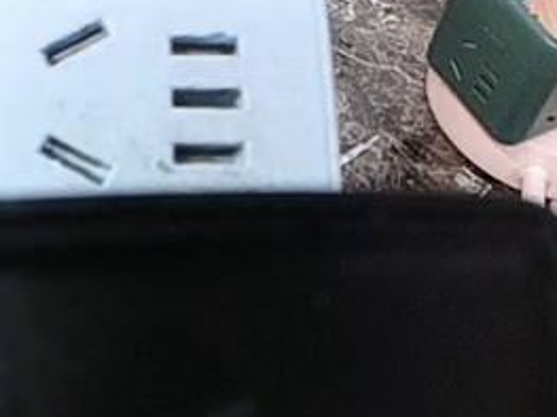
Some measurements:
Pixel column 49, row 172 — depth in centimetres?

Roughly 7.2cm.

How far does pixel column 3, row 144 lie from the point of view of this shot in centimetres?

Approximately 7.2cm.

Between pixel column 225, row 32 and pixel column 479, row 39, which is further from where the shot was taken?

My answer is pixel column 479, row 39.

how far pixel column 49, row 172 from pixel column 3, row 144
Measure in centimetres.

Just about 0.6cm.

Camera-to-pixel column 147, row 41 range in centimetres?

The camera is 7.7cm from pixel column 147, row 41.

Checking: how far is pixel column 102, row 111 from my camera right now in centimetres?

Around 7.4cm.

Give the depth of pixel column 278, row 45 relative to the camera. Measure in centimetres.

8.1cm from the camera.

